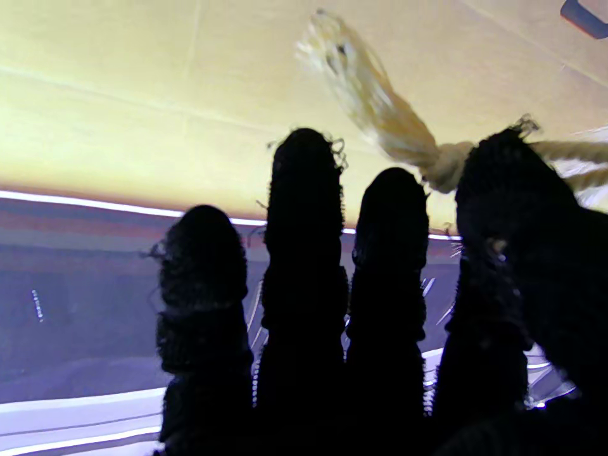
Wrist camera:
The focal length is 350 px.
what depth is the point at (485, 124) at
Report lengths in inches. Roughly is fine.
10 inches.
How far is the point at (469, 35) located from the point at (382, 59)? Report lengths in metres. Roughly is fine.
0.06 metres.
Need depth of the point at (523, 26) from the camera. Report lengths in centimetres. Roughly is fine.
22 centimetres.
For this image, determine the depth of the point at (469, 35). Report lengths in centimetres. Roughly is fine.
21 centimetres.
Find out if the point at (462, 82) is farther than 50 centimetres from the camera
No.
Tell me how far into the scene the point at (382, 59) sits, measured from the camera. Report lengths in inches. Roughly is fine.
8 inches.
